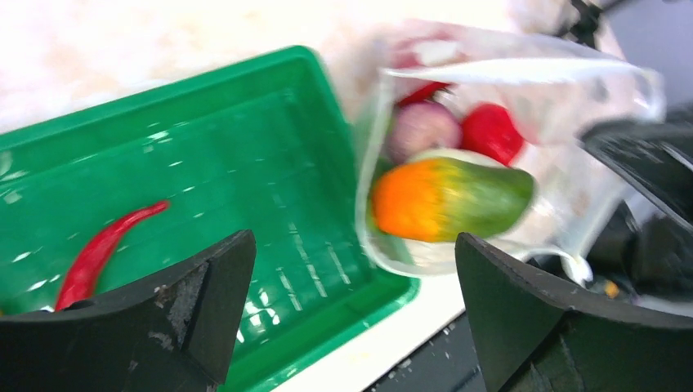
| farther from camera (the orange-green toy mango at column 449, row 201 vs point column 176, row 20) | point column 176, row 20 |
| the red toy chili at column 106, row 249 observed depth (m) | 0.281 |
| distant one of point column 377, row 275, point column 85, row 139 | point column 377, row 275 |
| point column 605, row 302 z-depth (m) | 0.078 |
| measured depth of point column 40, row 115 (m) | 0.291 |
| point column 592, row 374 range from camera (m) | 0.064 |
